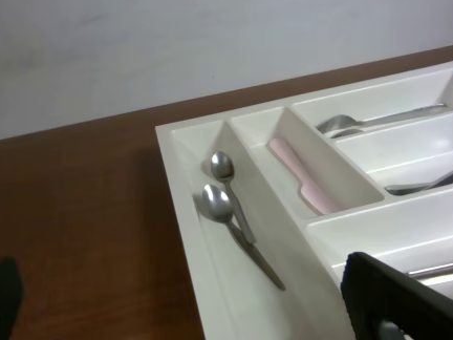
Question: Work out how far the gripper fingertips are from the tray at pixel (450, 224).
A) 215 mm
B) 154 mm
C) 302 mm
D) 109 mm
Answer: C) 302 mm

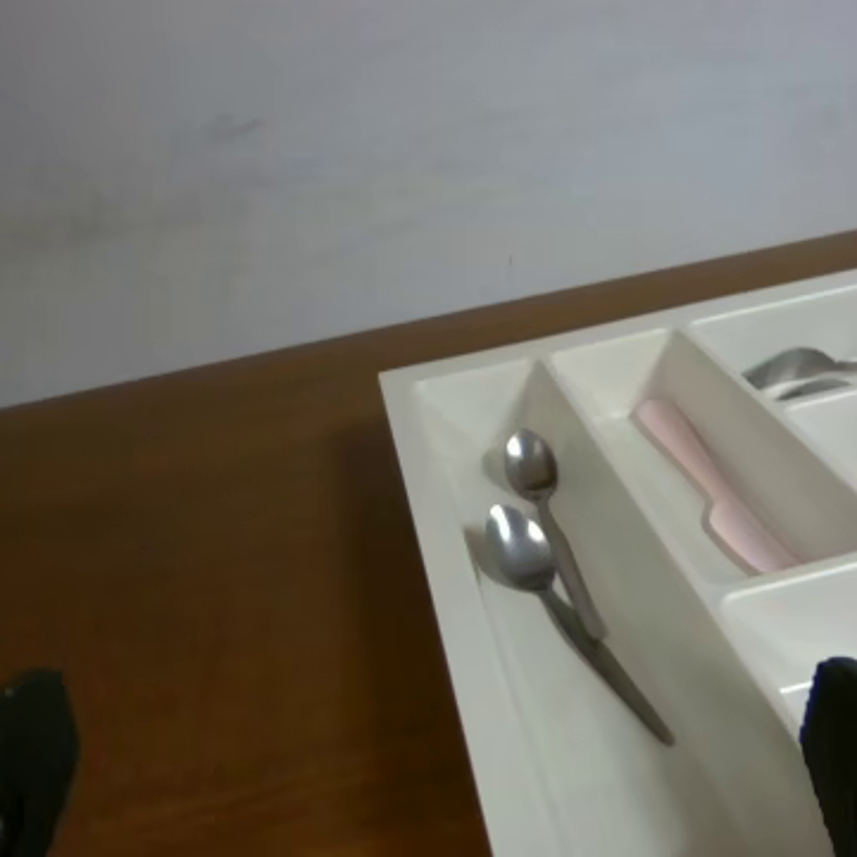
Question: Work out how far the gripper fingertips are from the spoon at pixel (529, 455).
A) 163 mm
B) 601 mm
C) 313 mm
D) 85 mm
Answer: C) 313 mm

